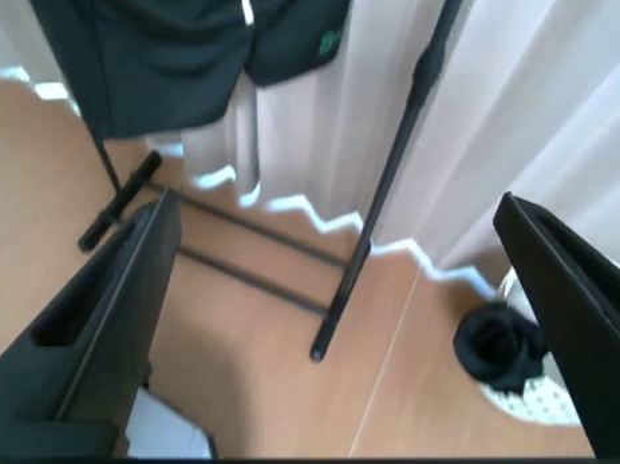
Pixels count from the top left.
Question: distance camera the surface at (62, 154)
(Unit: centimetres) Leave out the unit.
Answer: 142.4

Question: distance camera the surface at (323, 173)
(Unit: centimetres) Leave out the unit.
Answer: 117.4

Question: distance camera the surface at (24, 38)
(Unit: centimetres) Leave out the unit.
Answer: 134.7

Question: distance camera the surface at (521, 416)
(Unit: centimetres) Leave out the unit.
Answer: 109.0

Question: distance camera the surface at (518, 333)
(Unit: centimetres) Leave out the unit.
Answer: 88.3

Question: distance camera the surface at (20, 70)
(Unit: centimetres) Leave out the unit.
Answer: 154.1

